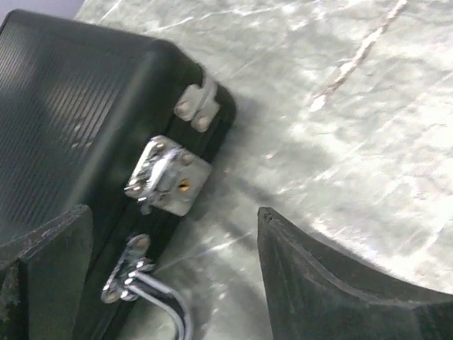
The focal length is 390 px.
is the curved chrome handle located at (129, 285) left of the jaws
True or false?

True.

Report the depth value at the small metal latch located at (171, 171). Give it in cm.

17.0

